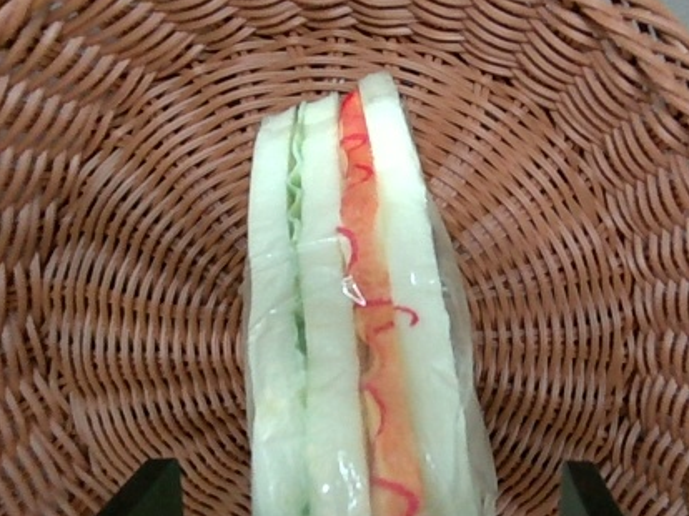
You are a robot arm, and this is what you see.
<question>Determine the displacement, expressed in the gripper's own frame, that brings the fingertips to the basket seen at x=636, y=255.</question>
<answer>right: 8.8 centimetres, then up: 4.4 centimetres, then forward: 7.2 centimetres</answer>
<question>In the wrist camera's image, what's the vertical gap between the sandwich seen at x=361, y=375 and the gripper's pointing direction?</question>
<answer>up: 3.1 centimetres</answer>
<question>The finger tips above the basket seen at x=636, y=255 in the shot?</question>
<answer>no</answer>
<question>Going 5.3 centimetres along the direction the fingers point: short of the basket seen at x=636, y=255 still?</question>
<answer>yes</answer>
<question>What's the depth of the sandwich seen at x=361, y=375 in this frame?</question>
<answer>14.3 centimetres</answer>
